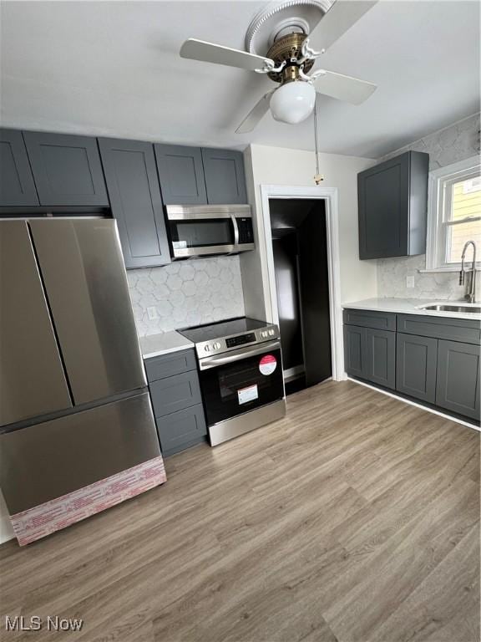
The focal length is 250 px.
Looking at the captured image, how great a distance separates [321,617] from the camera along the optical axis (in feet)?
3.42

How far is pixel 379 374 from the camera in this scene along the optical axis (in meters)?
2.57

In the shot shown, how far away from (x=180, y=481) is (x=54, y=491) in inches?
29.7

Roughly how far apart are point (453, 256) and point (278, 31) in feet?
7.65

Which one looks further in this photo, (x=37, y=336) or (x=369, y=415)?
(x=369, y=415)

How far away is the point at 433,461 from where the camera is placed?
1.71 metres

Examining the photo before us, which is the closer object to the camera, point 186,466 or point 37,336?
point 37,336

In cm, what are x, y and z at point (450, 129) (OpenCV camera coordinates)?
(184, -168, 222)

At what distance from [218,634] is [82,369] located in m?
1.37

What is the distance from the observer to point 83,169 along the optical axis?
1746 millimetres

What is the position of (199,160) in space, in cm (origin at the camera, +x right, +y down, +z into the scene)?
(-34, -132, 211)

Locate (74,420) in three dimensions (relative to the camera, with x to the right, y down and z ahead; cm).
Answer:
(-98, 59, 151)

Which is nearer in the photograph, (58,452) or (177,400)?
(58,452)

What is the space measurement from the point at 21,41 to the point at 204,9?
751 millimetres

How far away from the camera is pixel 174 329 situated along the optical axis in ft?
8.05

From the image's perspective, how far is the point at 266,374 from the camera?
224 centimetres

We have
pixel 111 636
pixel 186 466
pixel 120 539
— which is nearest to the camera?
pixel 111 636

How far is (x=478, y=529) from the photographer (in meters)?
1.28

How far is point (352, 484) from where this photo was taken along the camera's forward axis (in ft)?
5.32

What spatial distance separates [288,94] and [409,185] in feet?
6.01

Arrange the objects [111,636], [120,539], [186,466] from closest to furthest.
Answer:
[111,636] < [120,539] < [186,466]

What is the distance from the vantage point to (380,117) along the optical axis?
196 cm

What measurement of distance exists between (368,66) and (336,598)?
8.58 feet
